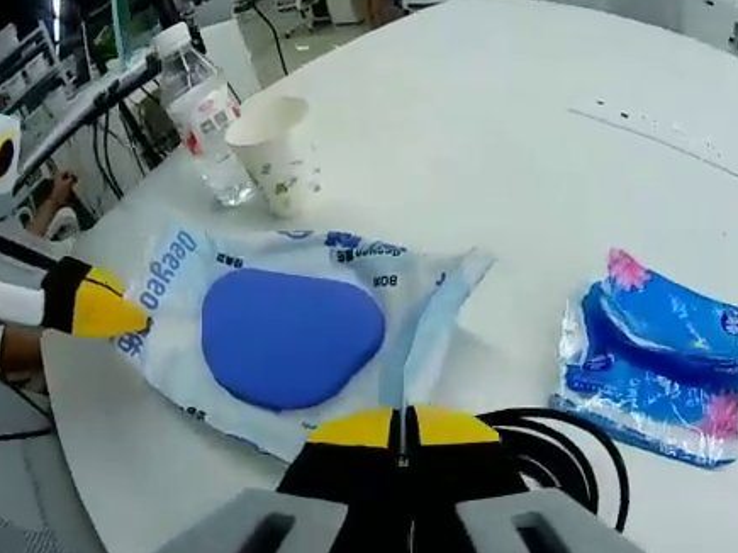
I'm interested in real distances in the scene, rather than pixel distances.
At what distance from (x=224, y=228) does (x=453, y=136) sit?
0.748 ft

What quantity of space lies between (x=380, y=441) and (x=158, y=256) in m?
0.18

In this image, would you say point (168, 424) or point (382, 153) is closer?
point (168, 424)

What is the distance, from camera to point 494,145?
11.46 inches

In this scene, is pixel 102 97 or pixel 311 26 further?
pixel 311 26

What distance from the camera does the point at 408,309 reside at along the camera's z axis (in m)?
0.17

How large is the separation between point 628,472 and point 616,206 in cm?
19.0

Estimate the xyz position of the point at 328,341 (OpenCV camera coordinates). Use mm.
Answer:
(-19, 31, 169)

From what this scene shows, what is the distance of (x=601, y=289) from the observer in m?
0.15

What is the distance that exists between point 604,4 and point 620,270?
920mm

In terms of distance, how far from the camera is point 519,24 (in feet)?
1.67

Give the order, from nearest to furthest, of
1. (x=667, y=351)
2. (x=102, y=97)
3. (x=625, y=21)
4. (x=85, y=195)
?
(x=667, y=351)
(x=102, y=97)
(x=625, y=21)
(x=85, y=195)

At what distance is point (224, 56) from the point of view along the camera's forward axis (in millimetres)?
1537

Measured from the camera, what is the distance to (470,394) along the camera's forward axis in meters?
0.17

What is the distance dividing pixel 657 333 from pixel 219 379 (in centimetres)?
23.1

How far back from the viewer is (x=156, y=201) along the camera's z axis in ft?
1.23

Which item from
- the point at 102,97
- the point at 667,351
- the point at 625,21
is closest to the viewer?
the point at 667,351

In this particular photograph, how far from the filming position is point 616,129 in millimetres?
272

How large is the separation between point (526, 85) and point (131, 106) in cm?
148.5

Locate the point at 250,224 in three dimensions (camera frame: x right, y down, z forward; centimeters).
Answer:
(-10.4, -4.4, 29.8)

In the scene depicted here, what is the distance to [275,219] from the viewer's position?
29.4 cm

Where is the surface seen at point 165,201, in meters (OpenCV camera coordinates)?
(-0.242, -0.084, 0.368)
